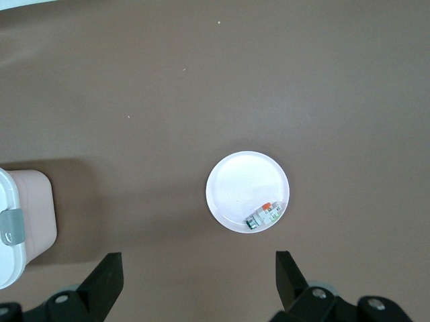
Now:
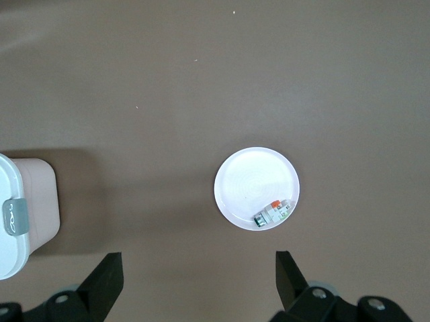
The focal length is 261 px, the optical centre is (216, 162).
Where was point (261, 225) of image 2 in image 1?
[253, 228]
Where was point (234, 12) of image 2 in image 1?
[219, 22]
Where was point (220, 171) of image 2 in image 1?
[211, 176]
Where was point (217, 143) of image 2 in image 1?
[207, 148]
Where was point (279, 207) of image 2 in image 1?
[269, 209]
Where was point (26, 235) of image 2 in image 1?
[22, 244]
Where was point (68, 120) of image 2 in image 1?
[62, 131]
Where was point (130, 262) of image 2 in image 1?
[126, 269]
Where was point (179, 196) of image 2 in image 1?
[172, 202]
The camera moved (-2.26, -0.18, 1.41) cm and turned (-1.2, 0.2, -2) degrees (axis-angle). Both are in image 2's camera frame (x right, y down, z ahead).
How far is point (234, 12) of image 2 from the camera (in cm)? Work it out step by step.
In image 1: (219, 22)
Lens distortion: small
Without the rotation = (219, 22) rotated by (1.2, -0.2, 2) degrees = (223, 15)
Shift in x = 223 - 234 = -11 px
Pixels from centre = 223 - 216 = 7 px
Depth = (focal length * move right - pixels from centre * move ahead) / shift = (261 * (-2.26) - 7 * 1.41) / (-11) = (-589.86 - 9.87) / (-11) = -599.73 / (-11) = 54.5 cm
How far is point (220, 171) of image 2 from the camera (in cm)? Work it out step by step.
In image 1: (211, 176)
Lens distortion: small
Without the rotation = (211, 176) rotated by (1.2, -0.2, 2) degrees = (210, 170)
Shift in x = 210 - 220 = -10 px
Pixels from centre = 210 - 216 = -6 px
Depth = (focal length * move right - pixels from centre * move ahead) / shift = (261 * (-2.26) - (-6) * 1.41) / (-10) = (-589.86 - (-8.46)) / (-10) = -581.4 / (-10) = 58.1 cm
